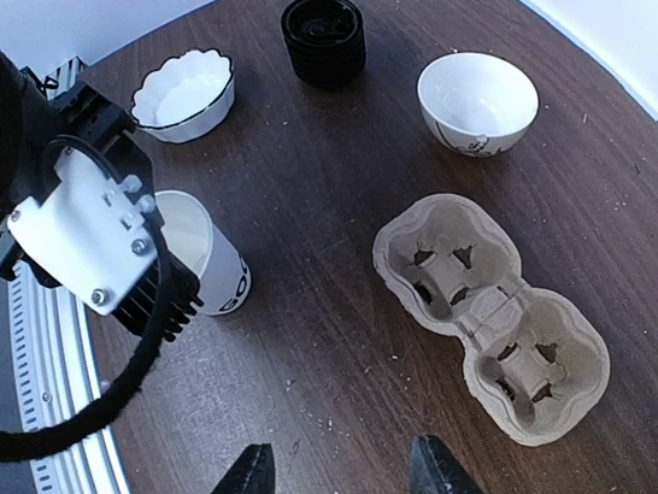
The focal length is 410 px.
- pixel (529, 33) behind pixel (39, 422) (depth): 12.7 centimetres
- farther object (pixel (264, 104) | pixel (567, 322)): Pixel (264, 104)
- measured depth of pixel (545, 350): 29.9 centimetres
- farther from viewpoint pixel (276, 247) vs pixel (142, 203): Pixel (276, 247)
